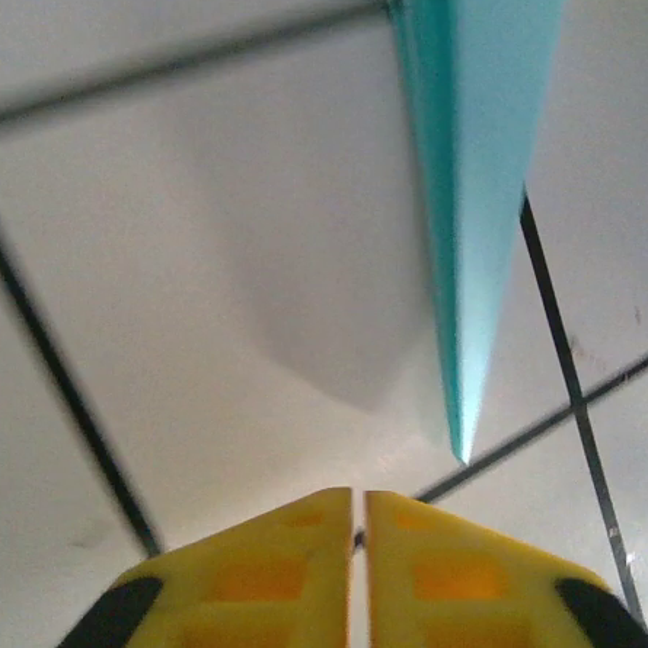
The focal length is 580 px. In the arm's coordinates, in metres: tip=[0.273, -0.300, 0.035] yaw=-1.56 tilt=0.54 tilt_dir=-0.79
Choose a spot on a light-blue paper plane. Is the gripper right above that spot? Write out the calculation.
Light-blue paper plane: at (478, 16)
Going straight down, the gripper lands at: (307, 466)
Gap right in the image: about 0.036 m
Gap up in the image: about 0.093 m
Image right, in the arm's axes = (cos(yaw), sin(yaw)) = (cos(-1.56), sin(-1.56)) = (0.011, -1.000)
Image up, in the arm's axes = (-sin(yaw), cos(yaw)) = (1.000, 0.011)
Move = gap right * image right + gap up * image up = 0.036 * (0.011, -1.000) + 0.093 * (1.000, 0.011) = (0.093, -0.035) m
Target = tip + move = (0.273, -0.300) + (0.093, -0.035) = (0.366, -0.335) m
Length of the move = sqrt(0.093^2 + (-0.035)^2) = 0.099 m
Lined up (within 0.02 m)? 0.099 >= 0.02, so no
